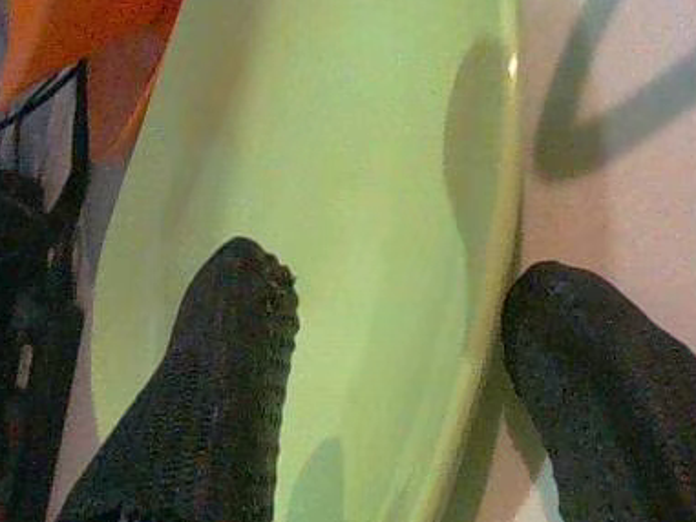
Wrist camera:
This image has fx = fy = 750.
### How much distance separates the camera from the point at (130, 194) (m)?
0.276

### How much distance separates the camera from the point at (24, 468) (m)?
0.414

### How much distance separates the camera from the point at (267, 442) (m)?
0.078

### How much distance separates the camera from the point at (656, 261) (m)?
0.101

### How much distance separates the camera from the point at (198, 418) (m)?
0.069

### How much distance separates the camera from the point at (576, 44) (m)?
0.118

